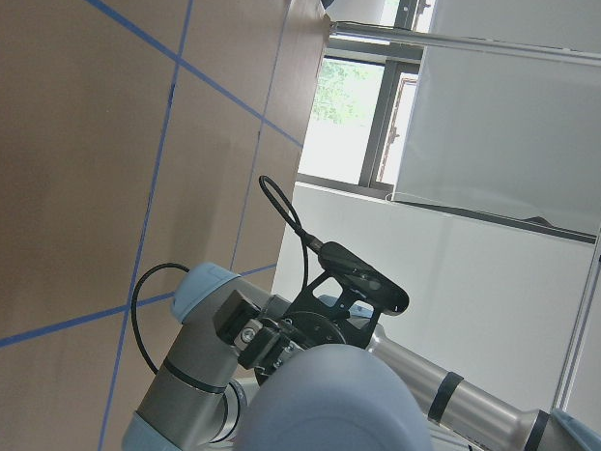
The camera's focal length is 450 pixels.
What's the z-distance of the point at x=489, y=333 from the camera, in m?
Answer:
2.46
Looking at this photo, what's the depth of the point at x=384, y=33, in m?
Answer:
1.40
Find out if the point at x=514, y=141 is farther than 1m from the camera
Return a boolean.
Answer:
True
